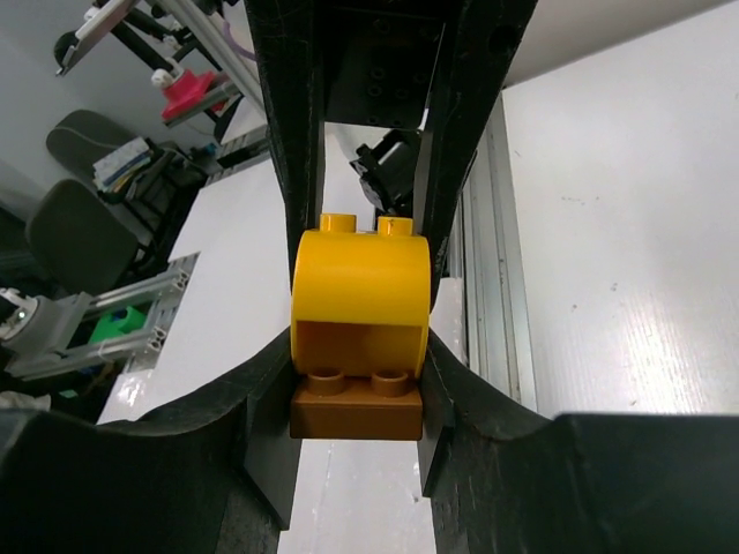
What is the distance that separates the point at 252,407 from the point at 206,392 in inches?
0.50

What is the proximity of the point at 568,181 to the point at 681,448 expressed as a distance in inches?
21.62

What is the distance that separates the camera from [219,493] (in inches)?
2.64

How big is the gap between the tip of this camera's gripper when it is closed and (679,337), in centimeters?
34.5

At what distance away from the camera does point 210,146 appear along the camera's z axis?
2707 millimetres

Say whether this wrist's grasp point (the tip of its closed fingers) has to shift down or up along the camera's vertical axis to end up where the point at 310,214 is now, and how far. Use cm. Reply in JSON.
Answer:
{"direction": "up", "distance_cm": 3.7}

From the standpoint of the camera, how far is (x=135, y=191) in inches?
93.64

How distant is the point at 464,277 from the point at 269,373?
17.61 inches

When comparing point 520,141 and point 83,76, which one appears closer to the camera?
point 520,141

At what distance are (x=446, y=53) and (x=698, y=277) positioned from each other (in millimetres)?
385

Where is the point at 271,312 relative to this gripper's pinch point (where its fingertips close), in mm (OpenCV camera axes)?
(-149, 36, 502)

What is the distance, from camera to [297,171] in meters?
0.130

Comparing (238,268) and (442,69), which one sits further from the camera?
(238,268)

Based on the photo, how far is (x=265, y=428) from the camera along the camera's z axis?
0.087 metres

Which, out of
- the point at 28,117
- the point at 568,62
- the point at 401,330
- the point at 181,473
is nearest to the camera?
the point at 181,473

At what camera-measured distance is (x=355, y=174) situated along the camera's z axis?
745 mm

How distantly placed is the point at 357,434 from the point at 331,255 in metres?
0.044

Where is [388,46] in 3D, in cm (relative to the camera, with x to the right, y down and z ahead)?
(0.2, -6.4, 12.7)

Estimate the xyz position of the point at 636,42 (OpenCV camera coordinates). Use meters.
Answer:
(0.351, -0.317, 0.612)

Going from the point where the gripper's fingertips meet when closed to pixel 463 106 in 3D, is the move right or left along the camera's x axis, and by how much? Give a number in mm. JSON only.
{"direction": "right", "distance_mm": 29}

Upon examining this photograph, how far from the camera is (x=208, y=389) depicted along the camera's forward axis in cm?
8.9

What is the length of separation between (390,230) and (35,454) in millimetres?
96

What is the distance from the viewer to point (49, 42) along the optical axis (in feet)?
7.143

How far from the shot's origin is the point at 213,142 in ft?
8.828

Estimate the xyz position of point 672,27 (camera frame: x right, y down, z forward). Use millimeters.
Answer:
(388, -327, 594)

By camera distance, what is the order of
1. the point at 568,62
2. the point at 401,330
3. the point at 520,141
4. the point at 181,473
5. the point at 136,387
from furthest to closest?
the point at 136,387, the point at 568,62, the point at 520,141, the point at 401,330, the point at 181,473

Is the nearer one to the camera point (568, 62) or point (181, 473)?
point (181, 473)
